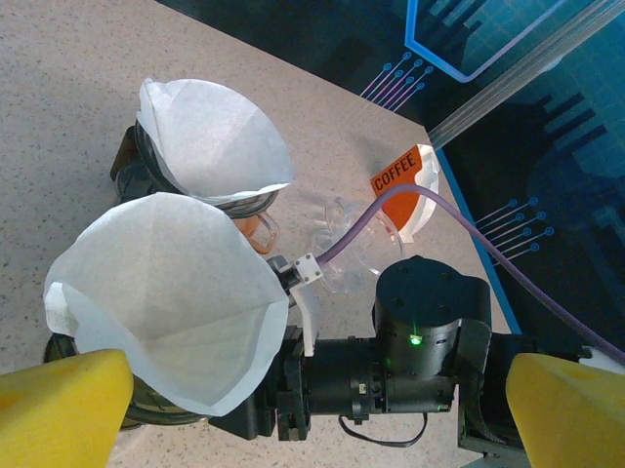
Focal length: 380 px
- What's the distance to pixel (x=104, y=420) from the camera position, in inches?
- 3.3 in
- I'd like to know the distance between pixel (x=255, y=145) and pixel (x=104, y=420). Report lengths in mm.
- 233 mm
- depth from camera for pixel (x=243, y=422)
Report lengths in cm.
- 26.4 cm
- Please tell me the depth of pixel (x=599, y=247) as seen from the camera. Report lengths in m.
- 0.703 m
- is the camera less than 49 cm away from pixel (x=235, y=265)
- yes
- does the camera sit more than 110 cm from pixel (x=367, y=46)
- no
